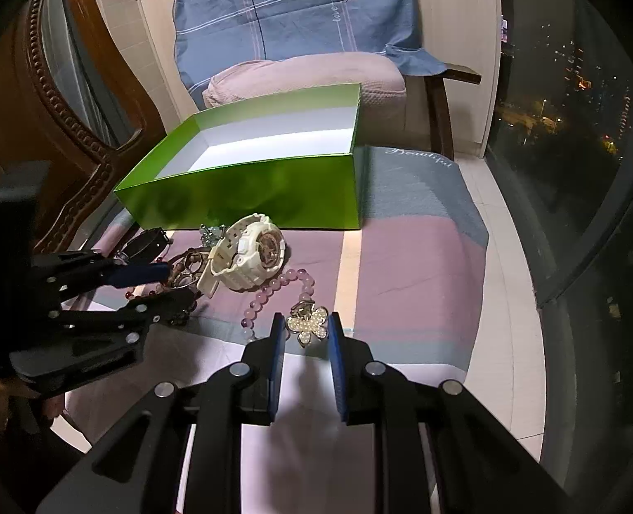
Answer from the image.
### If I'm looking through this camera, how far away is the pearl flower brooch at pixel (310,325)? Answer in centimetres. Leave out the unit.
12.3

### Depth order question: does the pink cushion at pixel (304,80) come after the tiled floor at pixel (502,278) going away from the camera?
no

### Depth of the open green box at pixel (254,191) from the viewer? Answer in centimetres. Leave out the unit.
19.7

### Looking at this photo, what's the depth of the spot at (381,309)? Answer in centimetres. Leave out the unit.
16.6

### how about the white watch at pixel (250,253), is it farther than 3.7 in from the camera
yes

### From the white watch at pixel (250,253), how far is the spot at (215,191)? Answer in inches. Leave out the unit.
3.0

